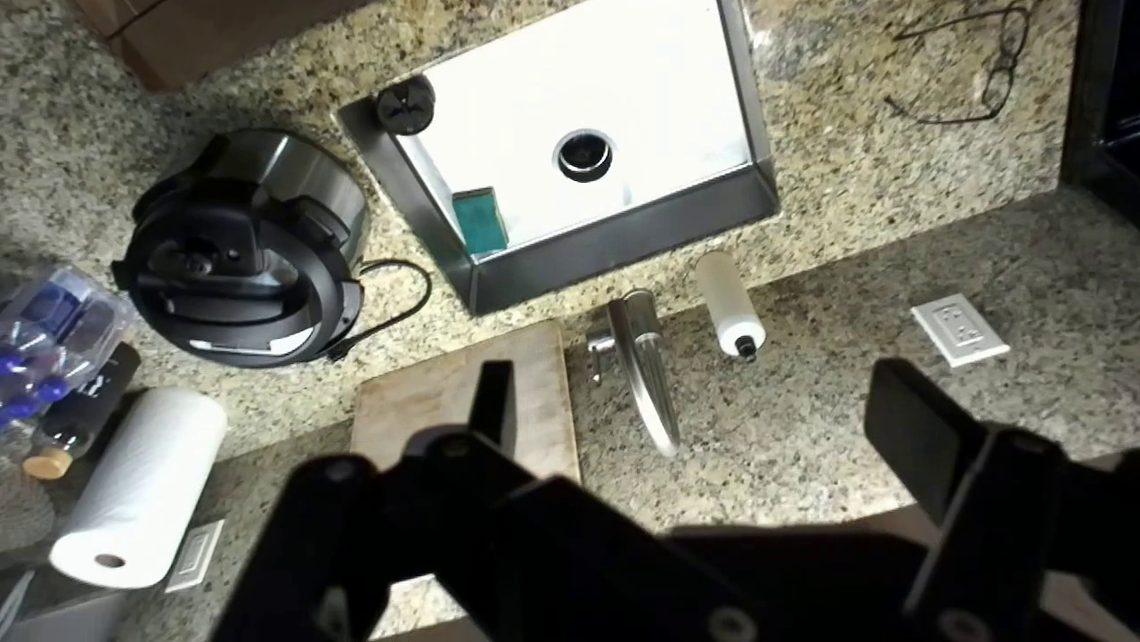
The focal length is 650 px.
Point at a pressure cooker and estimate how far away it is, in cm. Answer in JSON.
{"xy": [235, 268], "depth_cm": 67.1}
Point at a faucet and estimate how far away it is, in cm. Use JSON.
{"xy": [627, 337], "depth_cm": 75.3}
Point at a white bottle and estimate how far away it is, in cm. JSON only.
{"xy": [742, 335], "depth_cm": 89.6}
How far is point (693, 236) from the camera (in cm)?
102.0
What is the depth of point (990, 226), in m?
0.974
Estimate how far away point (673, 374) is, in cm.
99.7
